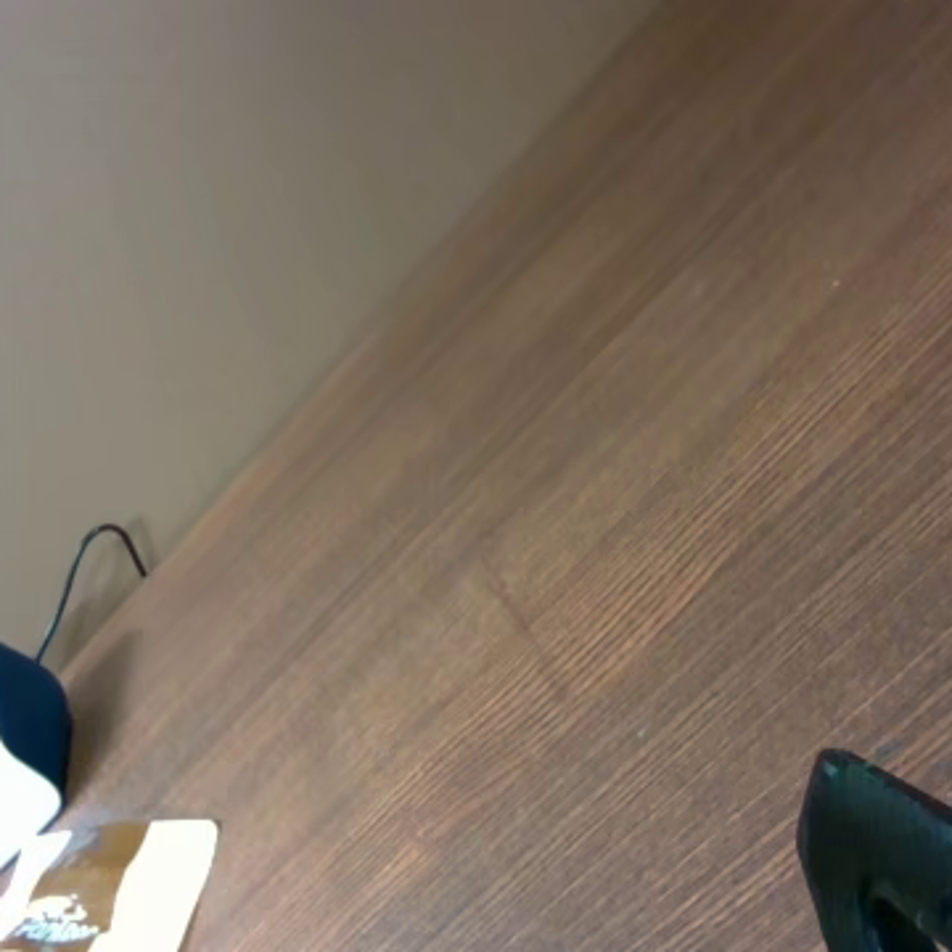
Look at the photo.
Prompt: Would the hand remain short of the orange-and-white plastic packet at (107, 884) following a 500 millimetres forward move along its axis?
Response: No

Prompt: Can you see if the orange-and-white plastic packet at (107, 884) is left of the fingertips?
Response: Yes

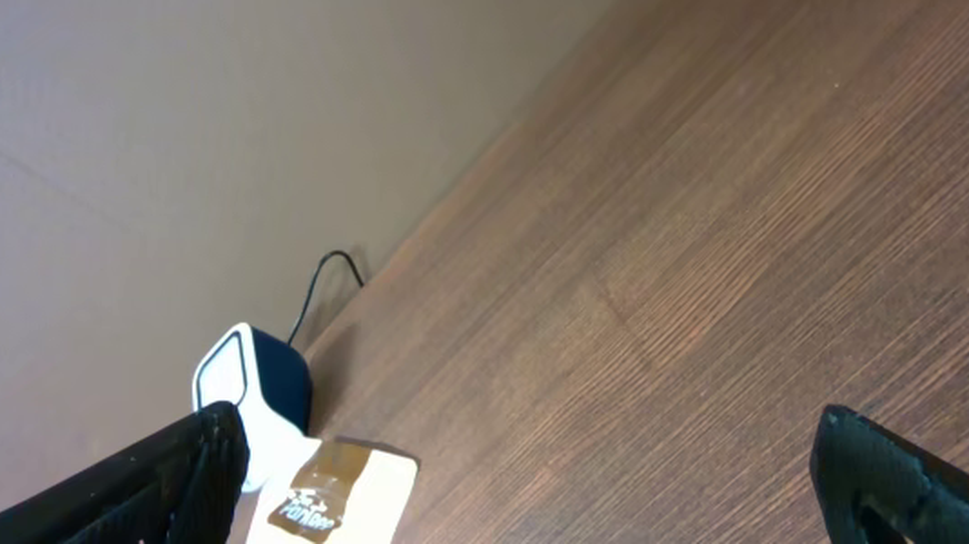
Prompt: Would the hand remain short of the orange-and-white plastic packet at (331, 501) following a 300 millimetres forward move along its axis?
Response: No

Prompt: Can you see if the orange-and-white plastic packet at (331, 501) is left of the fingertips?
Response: Yes

